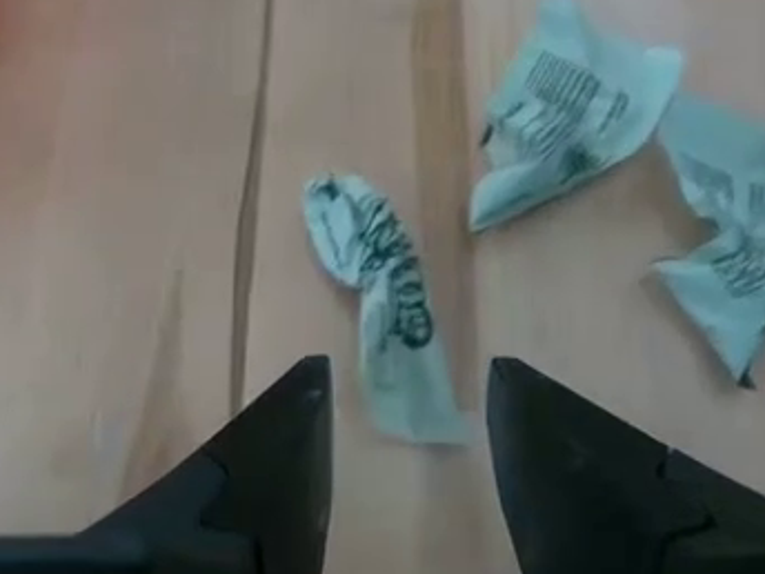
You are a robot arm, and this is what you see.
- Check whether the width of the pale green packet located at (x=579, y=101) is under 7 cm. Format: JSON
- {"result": true}
